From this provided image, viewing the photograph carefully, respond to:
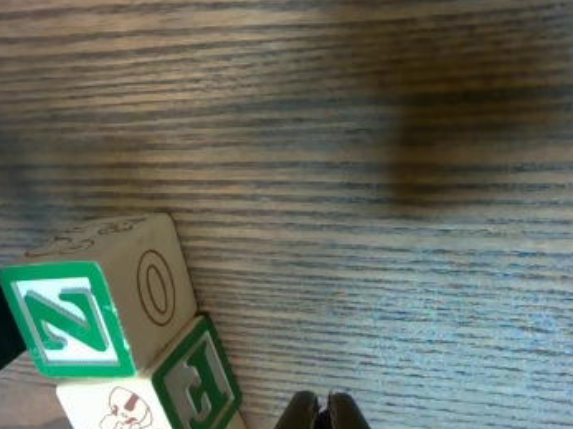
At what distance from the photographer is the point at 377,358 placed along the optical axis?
13.7 centimetres

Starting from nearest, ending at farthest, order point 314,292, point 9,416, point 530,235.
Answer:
point 530,235 → point 314,292 → point 9,416

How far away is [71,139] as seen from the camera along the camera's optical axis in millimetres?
145

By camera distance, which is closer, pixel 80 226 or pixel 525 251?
pixel 525 251

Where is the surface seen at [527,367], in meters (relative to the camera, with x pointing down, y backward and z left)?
(0.037, -0.124, -0.058)

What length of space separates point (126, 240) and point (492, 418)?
10.1 centimetres

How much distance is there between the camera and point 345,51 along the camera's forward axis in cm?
11.3

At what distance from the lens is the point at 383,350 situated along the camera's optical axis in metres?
0.14

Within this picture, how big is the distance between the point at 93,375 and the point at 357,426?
7.6 cm

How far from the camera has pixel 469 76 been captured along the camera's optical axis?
10.7 cm

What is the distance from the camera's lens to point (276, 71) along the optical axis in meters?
0.12

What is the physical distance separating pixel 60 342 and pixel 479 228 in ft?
0.33

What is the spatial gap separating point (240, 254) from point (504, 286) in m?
0.07

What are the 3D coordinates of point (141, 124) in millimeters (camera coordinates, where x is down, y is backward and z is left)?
(-22, -136, 36)

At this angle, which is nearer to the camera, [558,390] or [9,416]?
[558,390]

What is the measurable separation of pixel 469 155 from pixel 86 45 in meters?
0.09

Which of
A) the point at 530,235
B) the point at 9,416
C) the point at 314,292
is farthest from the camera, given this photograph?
the point at 9,416

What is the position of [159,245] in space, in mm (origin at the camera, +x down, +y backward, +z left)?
(8, -136, 32)

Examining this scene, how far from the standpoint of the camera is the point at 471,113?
10.9 cm

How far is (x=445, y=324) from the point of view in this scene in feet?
0.42

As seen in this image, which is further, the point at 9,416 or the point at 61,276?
the point at 9,416

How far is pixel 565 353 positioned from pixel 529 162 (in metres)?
0.05

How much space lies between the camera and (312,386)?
0.15m
